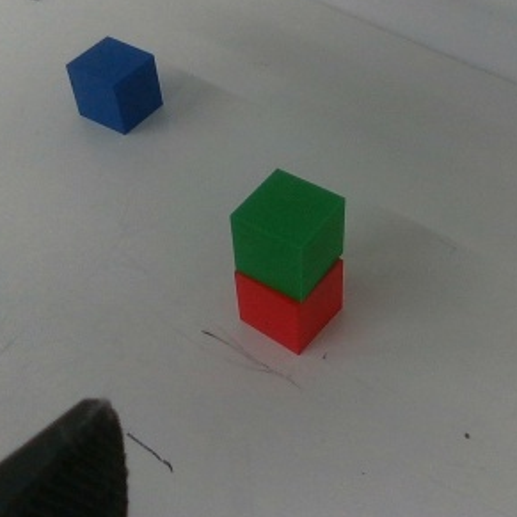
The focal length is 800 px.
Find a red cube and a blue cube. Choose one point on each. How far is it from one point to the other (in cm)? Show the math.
Red cube: pixel (290, 313), depth ≈ 50.5 cm
Blue cube: pixel (112, 84), depth ≈ 63.4 cm
Offset across the image ≈ 22.3 cm
Depth offset = 63.4 - 50.5 = 12.9 cm
Straight-line distance = sqrt(offset across the image^2 + depth offset^2) = sqrt(22.3^2 + 12.9^2) = 25.8 cm
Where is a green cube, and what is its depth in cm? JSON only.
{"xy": [286, 224], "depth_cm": 46.4}
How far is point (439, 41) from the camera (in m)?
0.761
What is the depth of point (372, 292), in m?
0.566
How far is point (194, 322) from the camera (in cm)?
54.5
